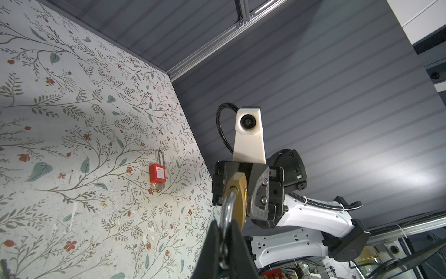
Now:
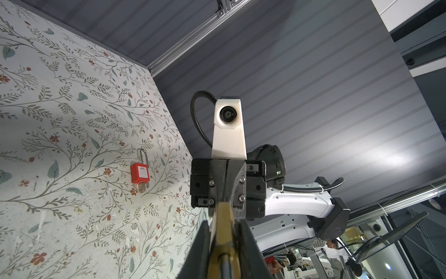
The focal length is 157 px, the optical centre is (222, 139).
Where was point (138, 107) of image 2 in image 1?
[158, 111]
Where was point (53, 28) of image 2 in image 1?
[90, 36]
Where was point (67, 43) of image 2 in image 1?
[101, 50]
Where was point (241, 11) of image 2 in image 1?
[260, 22]
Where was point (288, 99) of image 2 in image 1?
[303, 109]
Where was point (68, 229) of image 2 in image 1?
[94, 221]
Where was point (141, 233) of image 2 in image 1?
[156, 231]
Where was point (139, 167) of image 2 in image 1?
[157, 168]
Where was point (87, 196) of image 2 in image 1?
[111, 192]
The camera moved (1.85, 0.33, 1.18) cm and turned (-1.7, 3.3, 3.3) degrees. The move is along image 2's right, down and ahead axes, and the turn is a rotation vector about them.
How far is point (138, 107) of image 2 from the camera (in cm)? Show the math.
In image 1: (158, 111)
Lens distortion: small
Corrected for the turn = (158, 111) rotated by (1.7, -3.3, -3.3) degrees = (145, 109)
Parallax in x = 145 - 138 = 7 px, too small to triangulate
Estimated depth ~ 55.4 cm
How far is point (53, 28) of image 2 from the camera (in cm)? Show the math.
In image 1: (90, 36)
Lens distortion: small, but non-square pixels can throw off triangulation
Estimated depth ~ 39.3 cm
